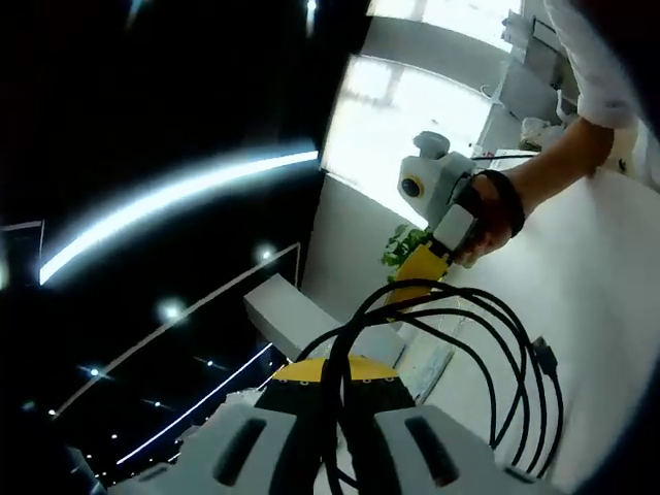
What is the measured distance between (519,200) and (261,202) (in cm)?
284.9

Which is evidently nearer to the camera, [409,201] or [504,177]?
[504,177]

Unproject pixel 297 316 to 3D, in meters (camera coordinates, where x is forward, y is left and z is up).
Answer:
(3.008, 0.580, -0.939)

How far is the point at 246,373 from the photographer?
4.69m

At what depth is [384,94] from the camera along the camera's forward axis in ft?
6.70

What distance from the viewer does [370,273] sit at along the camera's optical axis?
335.0 centimetres

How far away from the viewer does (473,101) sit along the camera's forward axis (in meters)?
1.49

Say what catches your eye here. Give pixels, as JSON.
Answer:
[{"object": "white desktop", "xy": [607, 309]}]

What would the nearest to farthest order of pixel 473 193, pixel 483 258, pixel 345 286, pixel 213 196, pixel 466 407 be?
pixel 473 193, pixel 466 407, pixel 483 258, pixel 213 196, pixel 345 286

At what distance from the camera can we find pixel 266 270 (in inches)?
142.90

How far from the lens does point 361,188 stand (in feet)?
9.30

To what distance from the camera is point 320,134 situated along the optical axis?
272.9cm

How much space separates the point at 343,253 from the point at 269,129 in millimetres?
2201

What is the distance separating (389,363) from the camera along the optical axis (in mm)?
719

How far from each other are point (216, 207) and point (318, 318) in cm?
204.0

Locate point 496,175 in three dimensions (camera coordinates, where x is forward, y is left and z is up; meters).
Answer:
(0.166, -0.159, 0.075)

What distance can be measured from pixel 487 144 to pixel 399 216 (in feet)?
4.63

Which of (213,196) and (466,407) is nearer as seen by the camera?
(466,407)
